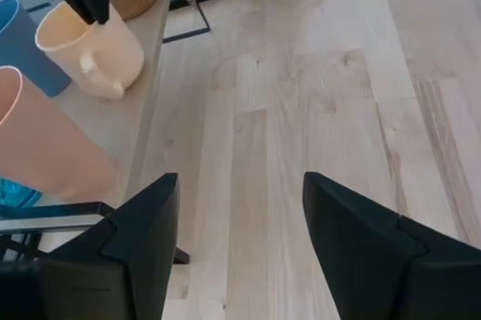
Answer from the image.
Operator: Assuming grippers parked at each side edge of the image and the closer one picks things up, will the left gripper pick up the cup? Format: JSON
Robot: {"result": "yes"}
Operator: If the handle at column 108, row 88 slid a bit rightward in the camera's view, would the room between it and the gripper become larger or smaller? Format: JSON
Robot: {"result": "smaller"}
Operator: To approach the handle from its side facing away from the gripper, should you come in from the right or left, in the camera's view? Format: JSON
Robot: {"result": "left"}
